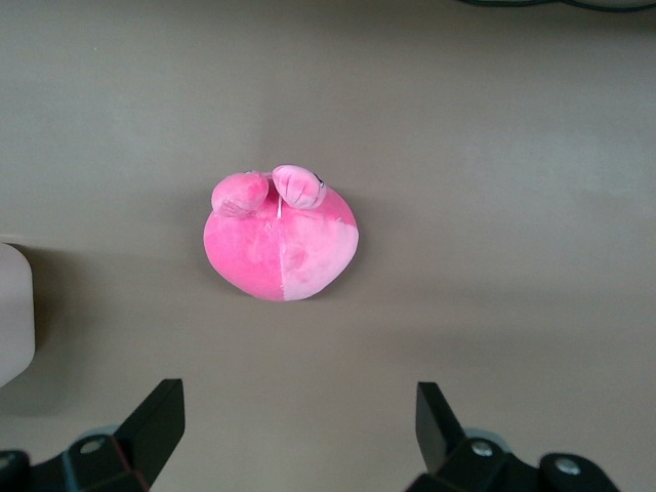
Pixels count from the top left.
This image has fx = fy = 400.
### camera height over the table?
It's 0.563 m up.

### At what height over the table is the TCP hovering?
The tips are 0.408 m up.

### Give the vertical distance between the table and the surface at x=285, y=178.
Its height is 0.170 m.

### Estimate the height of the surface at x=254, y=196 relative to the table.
It's 0.169 m up.

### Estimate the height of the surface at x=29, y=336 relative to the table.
Its height is 0.028 m.

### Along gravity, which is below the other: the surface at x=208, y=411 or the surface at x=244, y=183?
It's the surface at x=208, y=411.

